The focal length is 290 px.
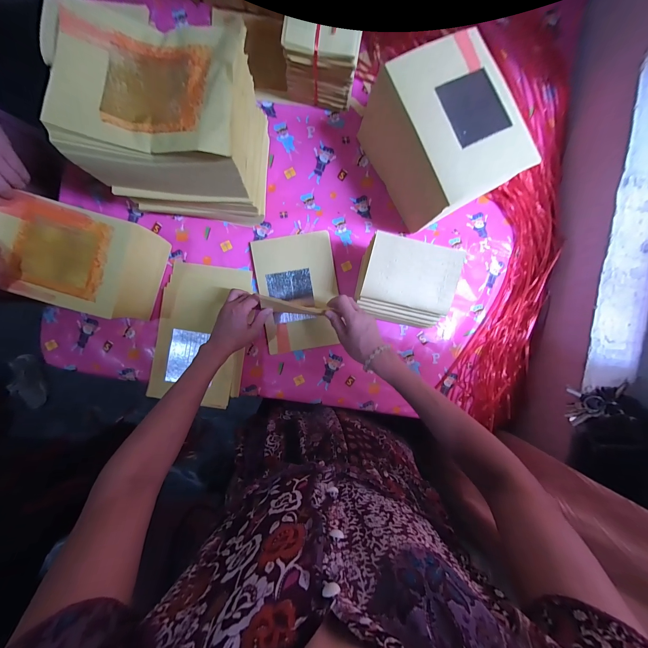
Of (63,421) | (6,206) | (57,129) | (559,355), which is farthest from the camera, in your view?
(63,421)

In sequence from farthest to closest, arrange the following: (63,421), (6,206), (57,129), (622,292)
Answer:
(63,421)
(622,292)
(6,206)
(57,129)

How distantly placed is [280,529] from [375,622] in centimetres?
9.3

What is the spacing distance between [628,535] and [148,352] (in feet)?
2.593

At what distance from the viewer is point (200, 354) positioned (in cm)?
48.3

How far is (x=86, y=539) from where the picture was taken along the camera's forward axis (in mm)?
255

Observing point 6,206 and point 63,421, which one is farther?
point 63,421

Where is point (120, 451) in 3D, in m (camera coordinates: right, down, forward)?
(-0.237, 0.149, 0.336)

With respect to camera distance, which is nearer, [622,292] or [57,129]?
[57,129]

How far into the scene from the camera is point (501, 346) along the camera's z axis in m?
0.598

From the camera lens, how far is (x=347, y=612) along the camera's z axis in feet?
0.634

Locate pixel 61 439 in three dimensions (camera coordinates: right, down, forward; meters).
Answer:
(-1.432, 0.632, 1.572)

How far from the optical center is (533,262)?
596mm

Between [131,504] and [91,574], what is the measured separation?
7.5 centimetres

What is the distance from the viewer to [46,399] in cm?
138.8

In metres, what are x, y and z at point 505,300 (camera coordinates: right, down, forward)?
(0.386, -0.051, 0.612)

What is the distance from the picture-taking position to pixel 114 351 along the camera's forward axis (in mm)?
580

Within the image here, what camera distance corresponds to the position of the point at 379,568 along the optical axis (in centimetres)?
22.4

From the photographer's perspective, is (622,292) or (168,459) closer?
(168,459)

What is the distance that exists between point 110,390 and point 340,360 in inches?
63.71

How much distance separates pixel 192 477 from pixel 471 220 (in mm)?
1559

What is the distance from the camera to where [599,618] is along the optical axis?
0.660 feet

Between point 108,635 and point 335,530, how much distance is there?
175 millimetres
